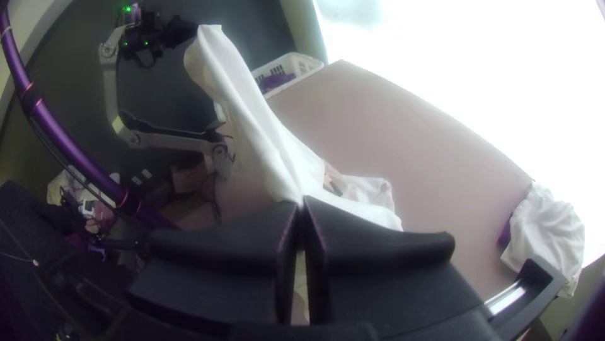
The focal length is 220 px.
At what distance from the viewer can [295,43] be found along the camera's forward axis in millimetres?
1745

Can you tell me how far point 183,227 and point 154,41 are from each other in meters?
0.54

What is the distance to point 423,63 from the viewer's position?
0.71 meters

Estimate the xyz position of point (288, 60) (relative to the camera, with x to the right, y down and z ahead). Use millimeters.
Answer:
(-85, -502, 1232)

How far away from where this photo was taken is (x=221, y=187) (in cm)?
64.8

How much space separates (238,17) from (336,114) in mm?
1313

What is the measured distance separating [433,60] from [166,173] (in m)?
2.30

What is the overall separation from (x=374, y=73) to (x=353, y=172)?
1.595 ft

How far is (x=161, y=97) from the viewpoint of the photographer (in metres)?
1.53

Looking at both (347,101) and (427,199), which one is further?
(347,101)

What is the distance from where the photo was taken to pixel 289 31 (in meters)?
1.67

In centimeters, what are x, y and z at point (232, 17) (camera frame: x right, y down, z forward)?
(-55.1, -99.9, 142.5)

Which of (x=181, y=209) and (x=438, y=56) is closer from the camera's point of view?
(x=438, y=56)

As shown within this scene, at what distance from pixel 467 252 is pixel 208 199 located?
0.72 metres

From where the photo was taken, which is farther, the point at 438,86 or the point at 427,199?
the point at 438,86

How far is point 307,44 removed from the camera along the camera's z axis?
5.035 feet

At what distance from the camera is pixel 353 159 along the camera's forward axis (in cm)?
57.7

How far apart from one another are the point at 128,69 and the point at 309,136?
1.67m

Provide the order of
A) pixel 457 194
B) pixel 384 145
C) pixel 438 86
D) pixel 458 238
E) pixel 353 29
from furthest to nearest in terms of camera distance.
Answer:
pixel 353 29 → pixel 438 86 → pixel 384 145 → pixel 457 194 → pixel 458 238

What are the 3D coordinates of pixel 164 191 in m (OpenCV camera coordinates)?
(-1.447, 0.483, 1.898)

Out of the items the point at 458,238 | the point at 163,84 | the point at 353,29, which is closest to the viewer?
the point at 458,238

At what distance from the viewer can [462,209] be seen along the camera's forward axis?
38.2cm

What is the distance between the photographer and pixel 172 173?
1.71 m
